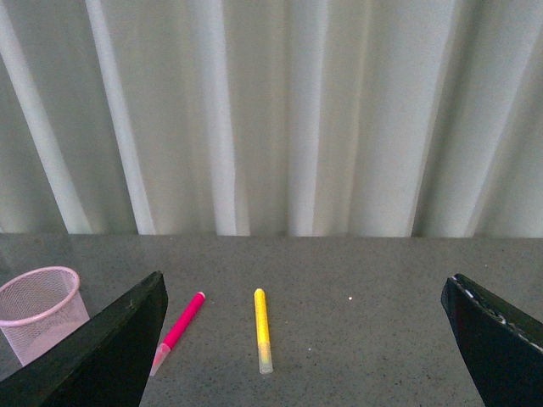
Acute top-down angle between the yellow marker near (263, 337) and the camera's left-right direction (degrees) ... 84
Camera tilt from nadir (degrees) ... 62
